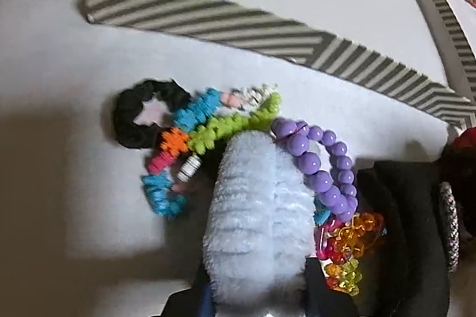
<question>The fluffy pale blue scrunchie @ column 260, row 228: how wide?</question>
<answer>40 millimeters</answer>
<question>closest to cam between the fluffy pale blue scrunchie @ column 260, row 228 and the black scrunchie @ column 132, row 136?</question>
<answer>The fluffy pale blue scrunchie</answer>
